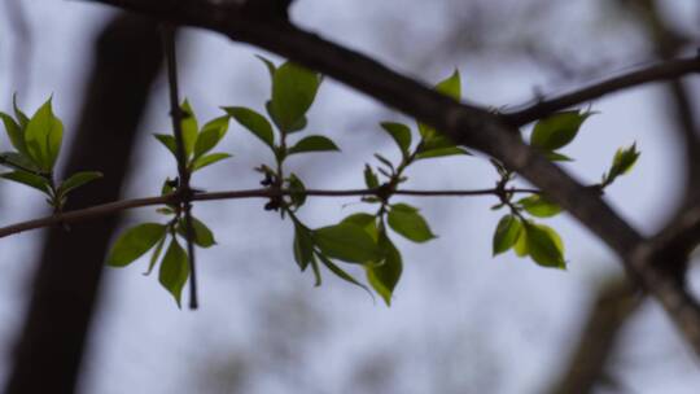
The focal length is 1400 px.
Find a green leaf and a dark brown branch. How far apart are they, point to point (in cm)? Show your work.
Green leaf: pixel (385, 270), depth ≈ 85.1 cm
Dark brown branch: pixel (179, 153), depth ≈ 72.5 cm
Offset in the image plane ≈ 12.9 cm
Depth offset = 85.1 - 72.5 = 12.6 cm
Straight-line distance = √(offset in the image plane² + depth offset²) = √(12.9² + 12.6²) = 18.0 cm
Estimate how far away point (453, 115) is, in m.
0.608
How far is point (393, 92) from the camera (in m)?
0.612
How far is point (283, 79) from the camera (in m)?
0.804
